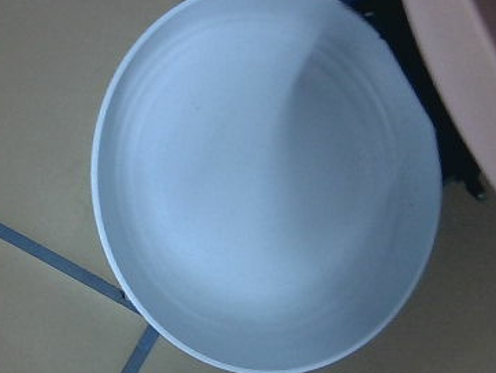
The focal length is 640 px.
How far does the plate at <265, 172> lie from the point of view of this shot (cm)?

37.1 centimetres

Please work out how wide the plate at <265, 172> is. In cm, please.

18.3 centimetres

